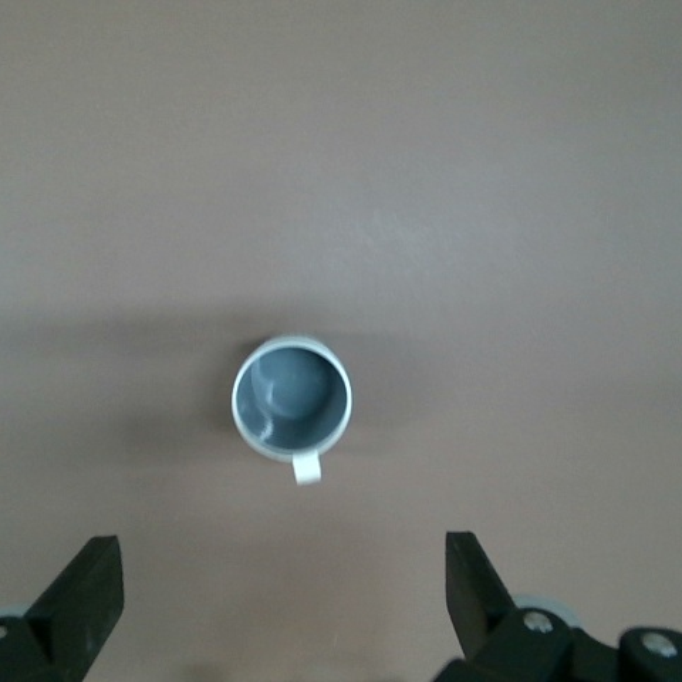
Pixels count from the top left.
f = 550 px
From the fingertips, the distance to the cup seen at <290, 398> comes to 30.4 cm.
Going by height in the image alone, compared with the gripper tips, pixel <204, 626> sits lower.
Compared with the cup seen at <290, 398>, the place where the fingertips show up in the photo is lower.
